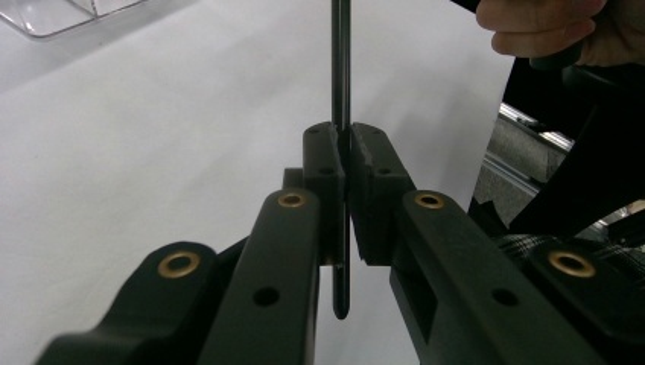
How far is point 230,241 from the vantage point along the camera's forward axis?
17.5cm

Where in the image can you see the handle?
[339, 69]

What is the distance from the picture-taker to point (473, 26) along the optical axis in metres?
0.430

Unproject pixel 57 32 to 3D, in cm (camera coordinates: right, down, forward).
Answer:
(-17.8, -10.0, 21.9)

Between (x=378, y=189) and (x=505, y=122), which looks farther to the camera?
(x=505, y=122)

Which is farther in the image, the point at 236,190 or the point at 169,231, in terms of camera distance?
the point at 236,190

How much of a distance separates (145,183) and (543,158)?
1.761 m

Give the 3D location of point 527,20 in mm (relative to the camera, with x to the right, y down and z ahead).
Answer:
(120, -95, 192)

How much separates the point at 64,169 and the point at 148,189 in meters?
0.042

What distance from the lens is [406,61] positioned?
0.328 metres

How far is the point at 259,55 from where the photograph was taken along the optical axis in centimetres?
26.8

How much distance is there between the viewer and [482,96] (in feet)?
1.092

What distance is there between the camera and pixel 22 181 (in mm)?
162

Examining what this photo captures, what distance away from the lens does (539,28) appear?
0.194 m

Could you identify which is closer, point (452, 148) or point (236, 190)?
point (236, 190)

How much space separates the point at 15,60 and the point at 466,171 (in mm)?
314

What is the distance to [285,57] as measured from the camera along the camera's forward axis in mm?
276

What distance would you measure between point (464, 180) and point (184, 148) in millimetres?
201
